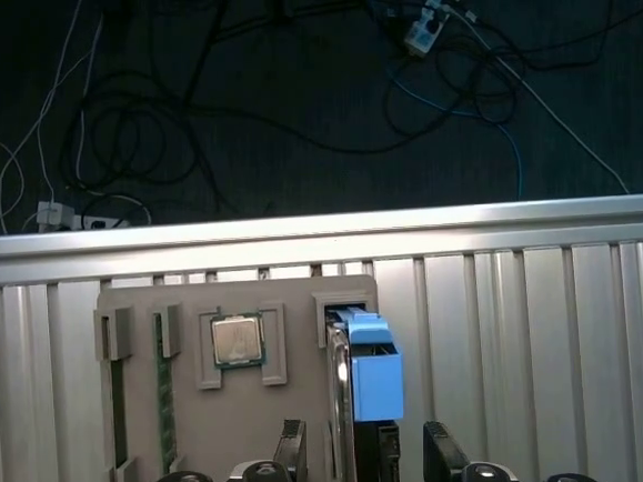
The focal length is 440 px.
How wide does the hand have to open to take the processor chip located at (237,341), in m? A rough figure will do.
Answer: Best guess: 0.04 meters.
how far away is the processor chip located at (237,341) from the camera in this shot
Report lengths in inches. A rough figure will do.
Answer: Somewhere near 12 inches.
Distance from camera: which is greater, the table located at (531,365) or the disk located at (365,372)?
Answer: The table is more distant.
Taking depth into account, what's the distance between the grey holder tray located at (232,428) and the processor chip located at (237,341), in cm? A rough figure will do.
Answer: About 7 centimeters apart.
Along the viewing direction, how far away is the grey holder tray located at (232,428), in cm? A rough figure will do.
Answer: I'd estimate 32 centimeters.
